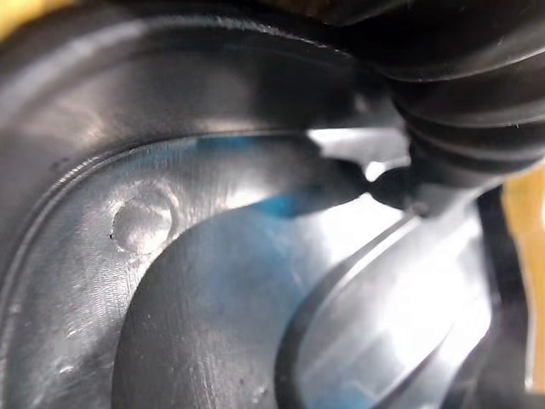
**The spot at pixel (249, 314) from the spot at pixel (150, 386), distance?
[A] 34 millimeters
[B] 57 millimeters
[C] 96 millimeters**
A

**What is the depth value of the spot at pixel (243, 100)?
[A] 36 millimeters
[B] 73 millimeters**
B

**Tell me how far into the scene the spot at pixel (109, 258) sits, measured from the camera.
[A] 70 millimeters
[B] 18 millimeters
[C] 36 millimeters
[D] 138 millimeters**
A

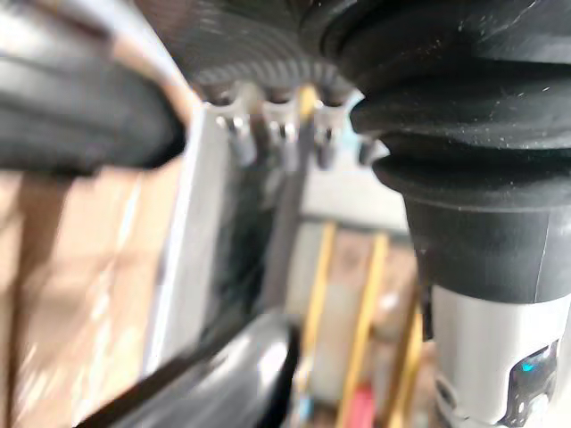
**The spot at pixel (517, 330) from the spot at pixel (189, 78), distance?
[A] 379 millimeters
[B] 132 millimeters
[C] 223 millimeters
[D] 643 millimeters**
B

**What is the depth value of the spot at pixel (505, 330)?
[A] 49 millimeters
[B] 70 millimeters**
B

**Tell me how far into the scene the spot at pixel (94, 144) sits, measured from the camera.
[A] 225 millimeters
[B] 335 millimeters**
A

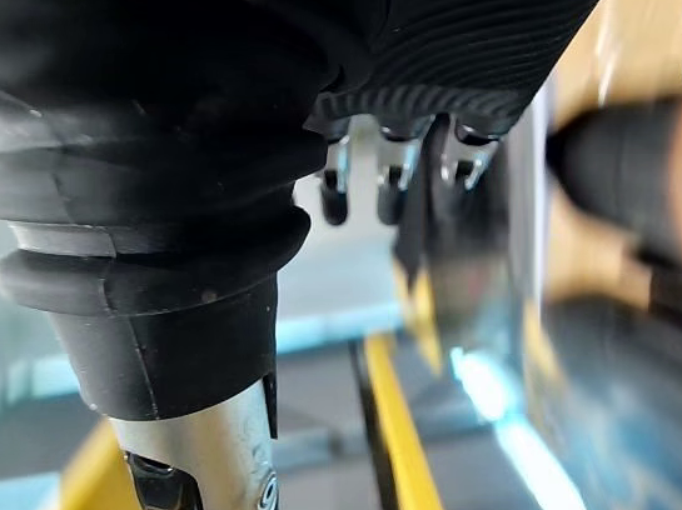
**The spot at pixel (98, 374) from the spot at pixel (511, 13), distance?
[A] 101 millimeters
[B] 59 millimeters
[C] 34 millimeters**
A

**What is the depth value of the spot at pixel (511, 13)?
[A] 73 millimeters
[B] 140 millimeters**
A

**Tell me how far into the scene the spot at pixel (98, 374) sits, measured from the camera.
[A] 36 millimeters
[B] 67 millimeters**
B

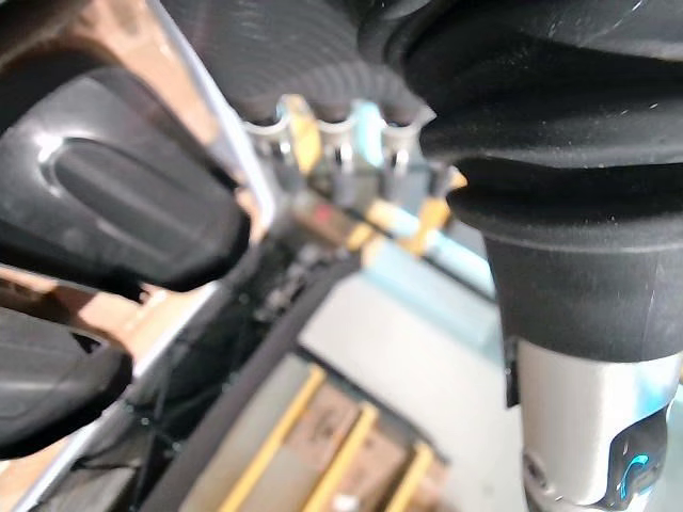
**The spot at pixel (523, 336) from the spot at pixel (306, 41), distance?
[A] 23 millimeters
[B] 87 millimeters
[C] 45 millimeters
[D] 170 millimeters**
B

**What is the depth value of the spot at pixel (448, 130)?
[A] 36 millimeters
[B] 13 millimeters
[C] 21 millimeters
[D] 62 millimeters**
D

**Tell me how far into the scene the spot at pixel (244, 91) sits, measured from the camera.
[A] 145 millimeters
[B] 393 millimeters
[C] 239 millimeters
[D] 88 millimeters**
D

